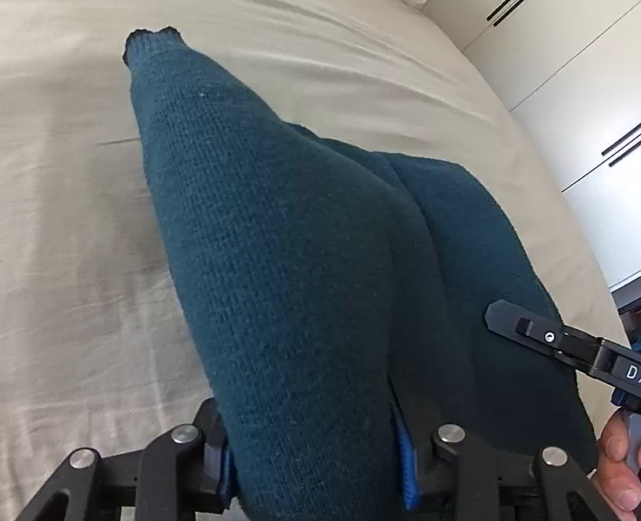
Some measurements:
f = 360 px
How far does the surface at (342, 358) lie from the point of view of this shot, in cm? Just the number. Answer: 9.2
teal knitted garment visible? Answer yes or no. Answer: Yes.
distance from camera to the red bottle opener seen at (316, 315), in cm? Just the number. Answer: No red bottle opener in this image.
